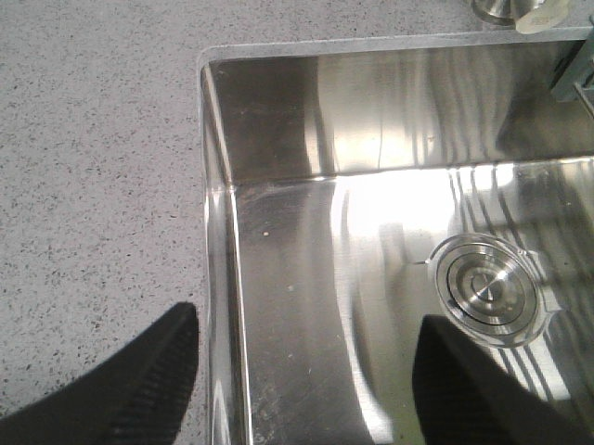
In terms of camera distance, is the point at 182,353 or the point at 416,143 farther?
the point at 416,143

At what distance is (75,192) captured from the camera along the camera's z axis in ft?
1.008

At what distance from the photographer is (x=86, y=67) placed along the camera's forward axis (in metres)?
0.369

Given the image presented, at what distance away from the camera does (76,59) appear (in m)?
0.373

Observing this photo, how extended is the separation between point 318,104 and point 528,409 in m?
0.415

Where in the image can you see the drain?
(486, 290)

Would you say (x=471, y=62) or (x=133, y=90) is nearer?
(x=133, y=90)

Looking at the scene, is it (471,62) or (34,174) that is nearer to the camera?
(34,174)

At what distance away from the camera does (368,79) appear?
447 millimetres

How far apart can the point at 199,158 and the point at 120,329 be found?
127 mm

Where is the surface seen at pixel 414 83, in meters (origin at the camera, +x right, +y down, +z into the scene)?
(0.130, -0.117, 0.461)

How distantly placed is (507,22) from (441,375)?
0.431 meters

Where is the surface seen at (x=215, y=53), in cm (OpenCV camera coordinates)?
(-5.6, -12.2, 37.9)

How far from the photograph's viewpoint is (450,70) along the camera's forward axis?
1.473ft

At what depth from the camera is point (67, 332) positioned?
259 millimetres

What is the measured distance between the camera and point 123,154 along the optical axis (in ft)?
1.070

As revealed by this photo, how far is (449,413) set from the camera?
92 mm

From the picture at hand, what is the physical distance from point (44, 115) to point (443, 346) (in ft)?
1.098
